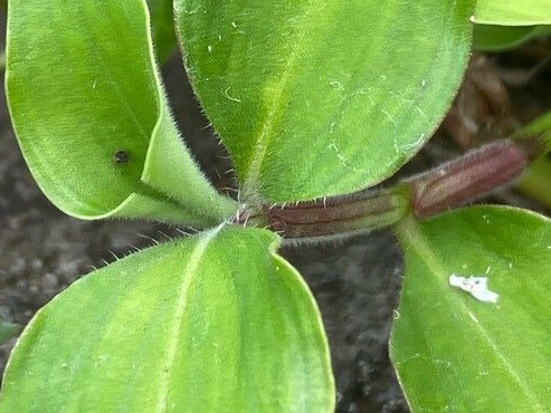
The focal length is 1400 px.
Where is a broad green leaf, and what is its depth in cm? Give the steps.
Position in the image: (177, 334)
Endpoints: (12, 357), (317, 317)
Apparent size = sqrt((317 - 12)^2 + (357 - 317)^2) = 308 px
Real size: about 3.3 cm
Distance = focal length * real size / apparent size = 1400 * 3.3 / 308 = 15.0 cm
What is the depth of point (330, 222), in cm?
17.2
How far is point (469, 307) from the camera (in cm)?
17.2
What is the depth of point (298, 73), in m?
0.158
